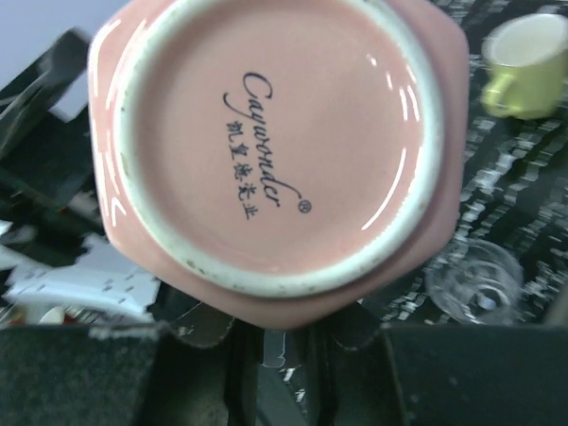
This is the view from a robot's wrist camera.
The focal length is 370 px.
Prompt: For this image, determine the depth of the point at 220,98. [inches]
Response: 3.0 inches

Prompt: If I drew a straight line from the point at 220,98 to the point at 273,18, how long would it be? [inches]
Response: 0.8 inches

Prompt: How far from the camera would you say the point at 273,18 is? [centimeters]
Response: 7.5 centimeters

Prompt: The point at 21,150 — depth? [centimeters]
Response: 20.0 centimeters

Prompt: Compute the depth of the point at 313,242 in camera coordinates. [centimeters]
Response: 7.7 centimeters

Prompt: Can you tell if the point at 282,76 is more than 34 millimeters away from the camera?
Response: yes

